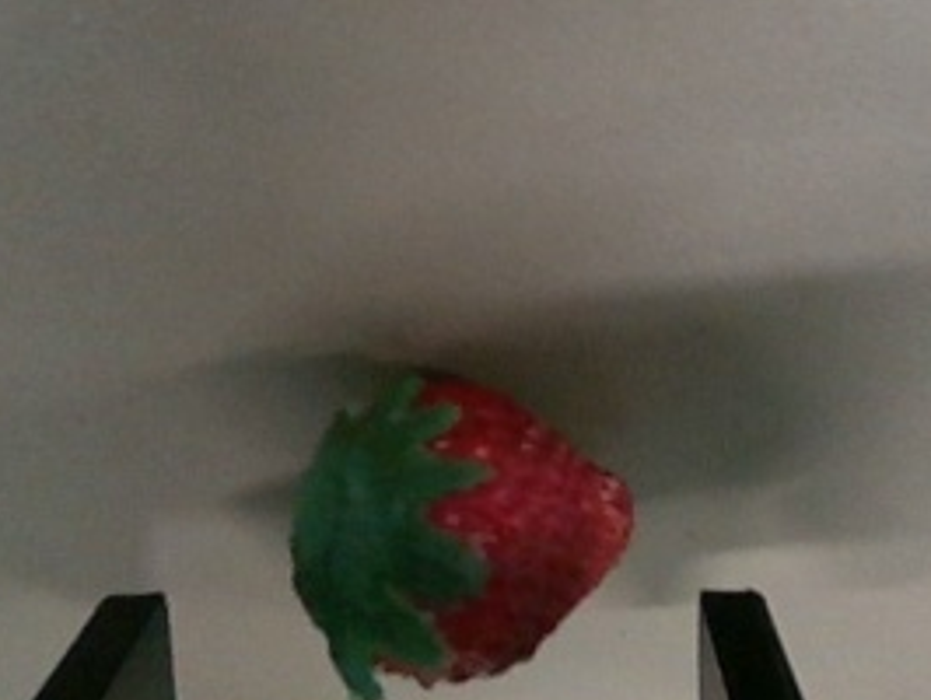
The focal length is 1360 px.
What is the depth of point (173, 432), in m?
0.156
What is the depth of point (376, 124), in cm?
12.8
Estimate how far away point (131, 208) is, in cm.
13.5
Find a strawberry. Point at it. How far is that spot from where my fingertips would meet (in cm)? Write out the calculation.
Where the fingertips would meet: pixel (434, 649), depth ≈ 16.4 cm
Strawberry: pixel (456, 533), depth ≈ 13.8 cm
Ahead = object depth − fingertip depth = 13.8 − 16.4 = -2.6 cm
Right of the fingertips ≈ 0.4 cm
Down from the fingertips ≈ -2.1 cm
Distance = √(ahead² + right² + down²) = √((-2.6)² + 0.4² + (-2.1)²) = 3.4 cm
